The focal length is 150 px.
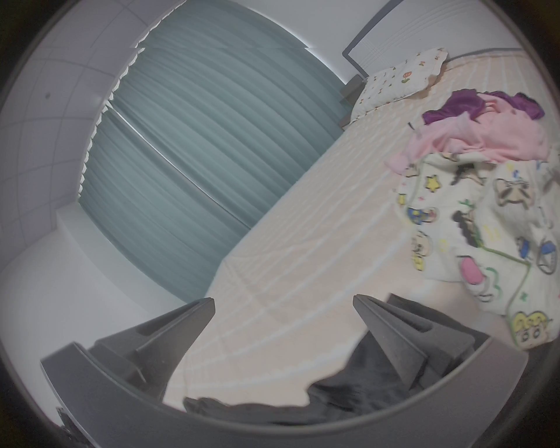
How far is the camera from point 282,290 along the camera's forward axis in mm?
334

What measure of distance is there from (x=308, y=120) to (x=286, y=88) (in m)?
0.362

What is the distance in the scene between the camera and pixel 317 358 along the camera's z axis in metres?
0.161

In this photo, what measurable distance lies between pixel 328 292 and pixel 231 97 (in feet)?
5.242

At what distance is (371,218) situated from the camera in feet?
0.868

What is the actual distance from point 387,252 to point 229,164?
1.408m

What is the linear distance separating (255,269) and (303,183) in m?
0.569

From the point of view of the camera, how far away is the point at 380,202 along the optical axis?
0.269 m

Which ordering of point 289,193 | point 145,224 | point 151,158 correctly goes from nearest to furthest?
point 289,193
point 151,158
point 145,224

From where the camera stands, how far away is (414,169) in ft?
0.517

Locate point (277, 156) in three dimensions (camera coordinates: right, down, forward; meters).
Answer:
(-0.019, -0.622, 1.308)

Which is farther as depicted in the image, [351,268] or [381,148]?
[381,148]

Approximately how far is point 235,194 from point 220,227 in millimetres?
392

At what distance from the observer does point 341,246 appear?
11.20 inches

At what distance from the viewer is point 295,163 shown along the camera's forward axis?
4.393 feet

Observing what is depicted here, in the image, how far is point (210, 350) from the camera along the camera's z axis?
1.200 feet

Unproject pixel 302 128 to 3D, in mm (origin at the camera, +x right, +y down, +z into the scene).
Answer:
(210, -872, 1231)

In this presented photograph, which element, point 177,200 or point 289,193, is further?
point 177,200

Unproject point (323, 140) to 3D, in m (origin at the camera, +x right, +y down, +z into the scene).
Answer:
(0.412, -0.790, 1.283)

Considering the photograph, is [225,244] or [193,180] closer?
[193,180]

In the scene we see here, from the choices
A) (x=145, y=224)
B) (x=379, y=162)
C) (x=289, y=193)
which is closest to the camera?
(x=379, y=162)

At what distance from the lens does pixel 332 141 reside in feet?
4.246

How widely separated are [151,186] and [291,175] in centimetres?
149.5
